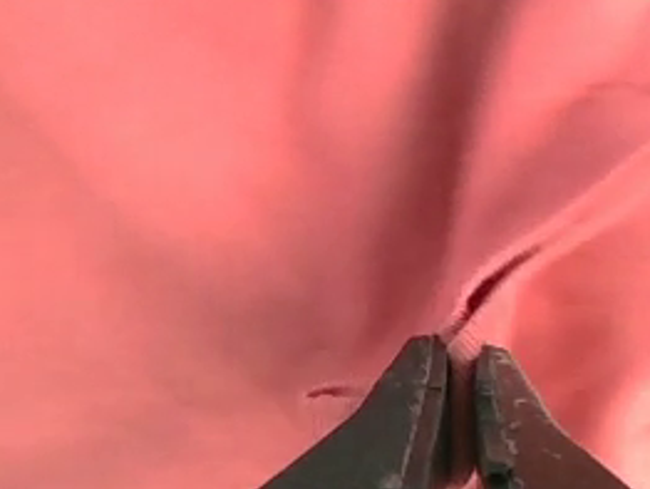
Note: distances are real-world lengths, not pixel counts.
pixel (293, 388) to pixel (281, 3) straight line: 72mm
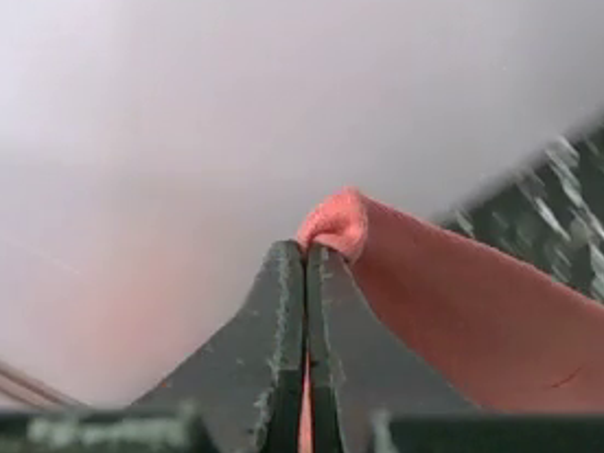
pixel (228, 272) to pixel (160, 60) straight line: 317mm
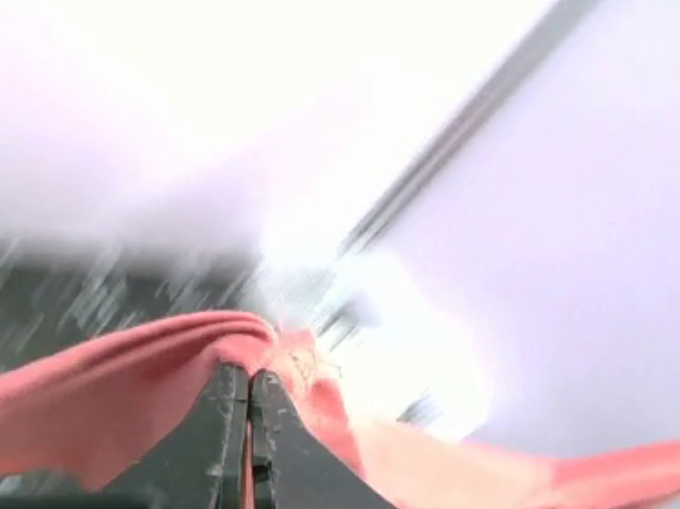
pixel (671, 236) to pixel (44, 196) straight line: 740mm
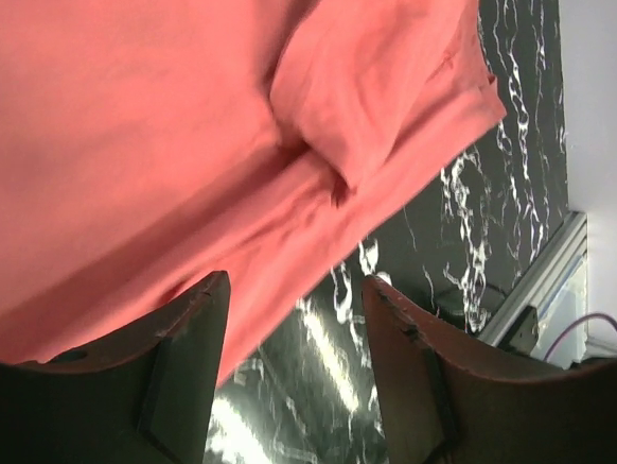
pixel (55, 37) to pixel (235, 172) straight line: 105mm
